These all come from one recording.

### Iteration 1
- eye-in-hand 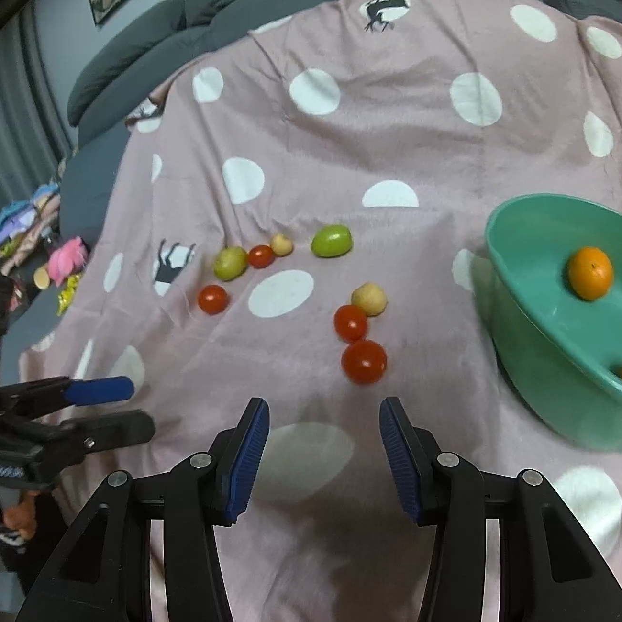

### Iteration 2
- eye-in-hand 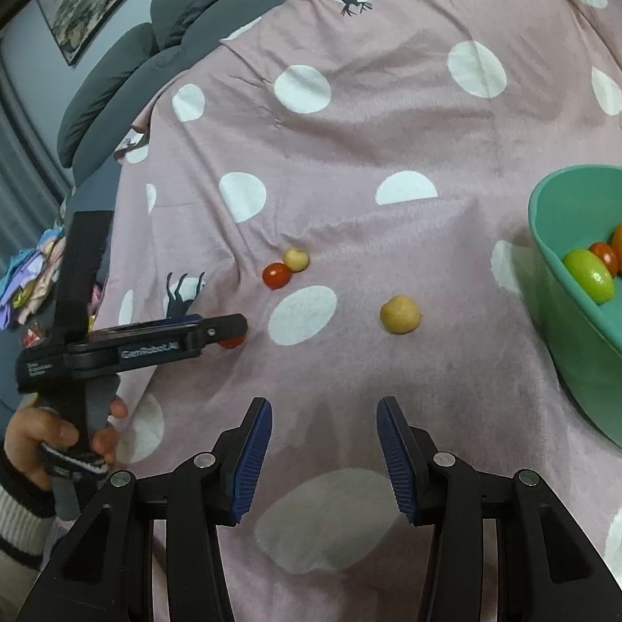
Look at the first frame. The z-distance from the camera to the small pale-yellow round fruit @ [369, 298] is 22.0 cm.
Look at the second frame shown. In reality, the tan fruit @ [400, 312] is 2.7 cm wide.
